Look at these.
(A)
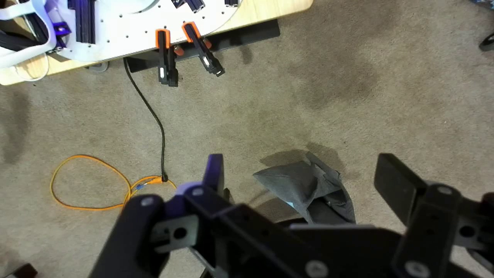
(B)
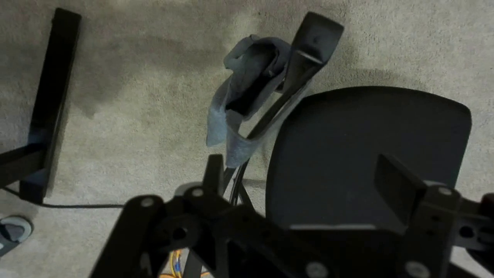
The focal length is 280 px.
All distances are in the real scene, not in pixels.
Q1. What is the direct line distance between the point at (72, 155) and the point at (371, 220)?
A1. ~1.05 m

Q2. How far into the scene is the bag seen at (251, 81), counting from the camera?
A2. ~0.55 m

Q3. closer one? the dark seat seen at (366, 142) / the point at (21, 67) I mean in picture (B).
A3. the dark seat seen at (366, 142)

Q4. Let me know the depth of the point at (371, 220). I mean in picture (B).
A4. ~0.65 m

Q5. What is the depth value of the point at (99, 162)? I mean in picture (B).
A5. ~1.08 m

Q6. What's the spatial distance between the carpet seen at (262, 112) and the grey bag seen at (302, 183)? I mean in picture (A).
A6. ~0.53 m

